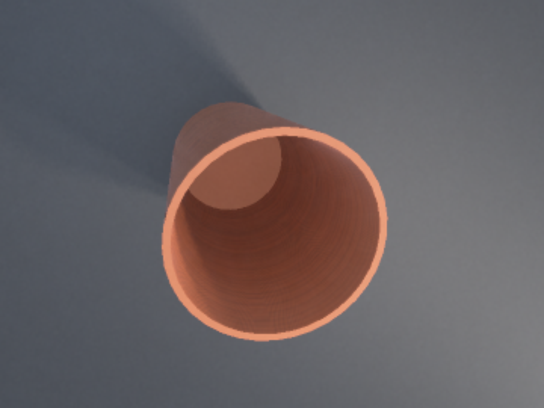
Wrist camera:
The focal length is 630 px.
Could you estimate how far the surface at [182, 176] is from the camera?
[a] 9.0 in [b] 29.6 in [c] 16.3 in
a
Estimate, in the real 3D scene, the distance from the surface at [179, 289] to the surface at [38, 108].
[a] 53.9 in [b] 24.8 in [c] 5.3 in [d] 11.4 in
c
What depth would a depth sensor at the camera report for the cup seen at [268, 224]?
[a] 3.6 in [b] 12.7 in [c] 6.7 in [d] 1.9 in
b
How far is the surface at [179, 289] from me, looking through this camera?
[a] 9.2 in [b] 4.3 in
a
